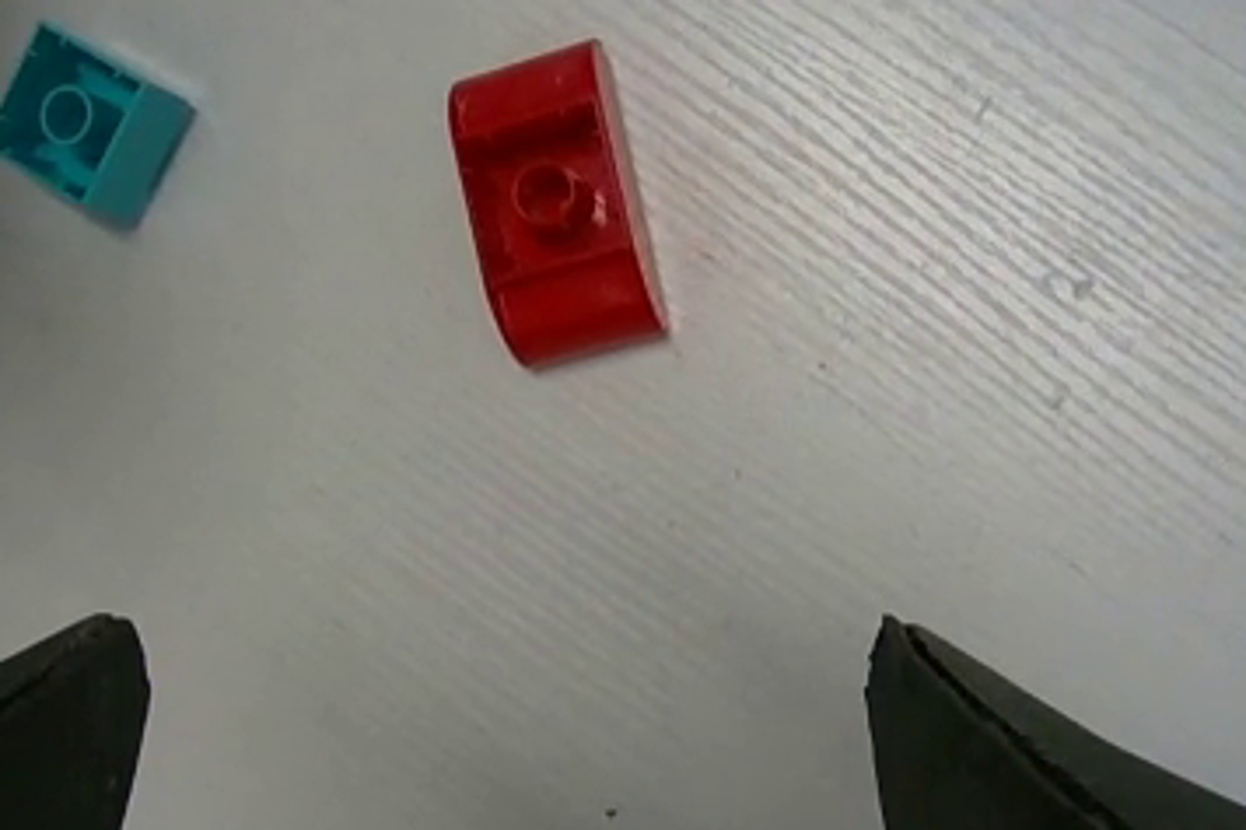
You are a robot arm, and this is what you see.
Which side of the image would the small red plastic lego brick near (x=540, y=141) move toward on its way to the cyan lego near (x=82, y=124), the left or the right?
left
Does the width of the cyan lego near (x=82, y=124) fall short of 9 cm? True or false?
True
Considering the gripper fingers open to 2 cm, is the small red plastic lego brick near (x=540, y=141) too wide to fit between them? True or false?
True
